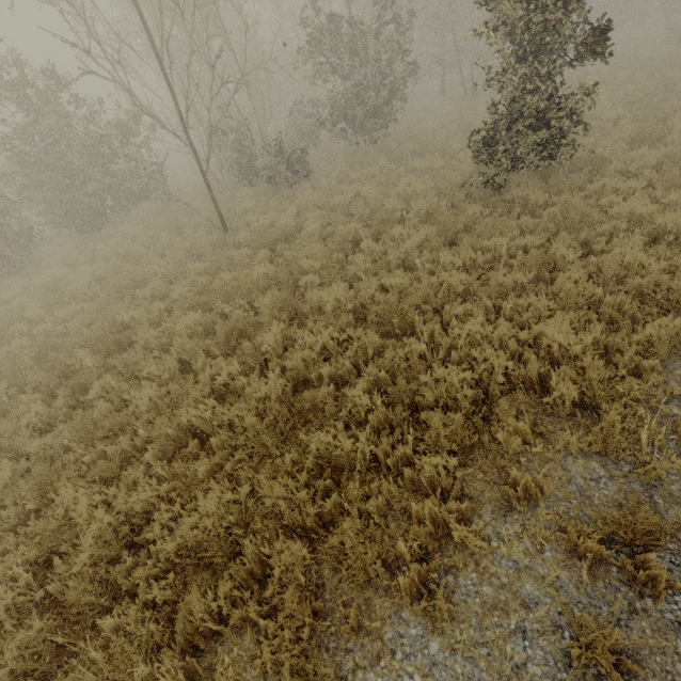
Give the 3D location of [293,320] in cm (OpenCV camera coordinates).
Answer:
(-98, -40, 701)

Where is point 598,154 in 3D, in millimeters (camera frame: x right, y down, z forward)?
(6719, -4852, 8911)

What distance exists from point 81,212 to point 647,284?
1920 centimetres

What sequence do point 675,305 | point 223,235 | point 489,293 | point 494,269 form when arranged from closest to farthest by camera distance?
point 675,305
point 489,293
point 494,269
point 223,235

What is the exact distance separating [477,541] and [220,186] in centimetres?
1809

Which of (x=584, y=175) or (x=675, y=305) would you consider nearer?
(x=675, y=305)

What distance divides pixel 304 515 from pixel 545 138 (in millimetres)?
7924

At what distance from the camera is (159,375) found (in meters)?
6.42

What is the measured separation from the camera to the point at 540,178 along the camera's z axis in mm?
8879

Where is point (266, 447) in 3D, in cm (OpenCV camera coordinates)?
(-99, 143, 454)

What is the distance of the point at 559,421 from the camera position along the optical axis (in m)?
3.89

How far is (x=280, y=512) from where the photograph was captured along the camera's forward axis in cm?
395

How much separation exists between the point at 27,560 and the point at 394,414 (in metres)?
4.65

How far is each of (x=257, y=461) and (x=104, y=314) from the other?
651 centimetres

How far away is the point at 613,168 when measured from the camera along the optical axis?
818cm

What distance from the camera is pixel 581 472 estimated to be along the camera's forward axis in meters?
3.36

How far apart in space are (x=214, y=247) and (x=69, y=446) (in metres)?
7.23

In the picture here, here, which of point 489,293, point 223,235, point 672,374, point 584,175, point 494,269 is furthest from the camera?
point 223,235

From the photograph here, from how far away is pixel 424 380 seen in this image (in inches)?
169

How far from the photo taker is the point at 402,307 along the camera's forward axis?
5571 millimetres

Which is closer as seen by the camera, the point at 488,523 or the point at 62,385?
the point at 488,523

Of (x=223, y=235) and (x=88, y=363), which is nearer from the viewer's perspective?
(x=88, y=363)

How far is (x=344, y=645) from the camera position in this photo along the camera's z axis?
278 centimetres
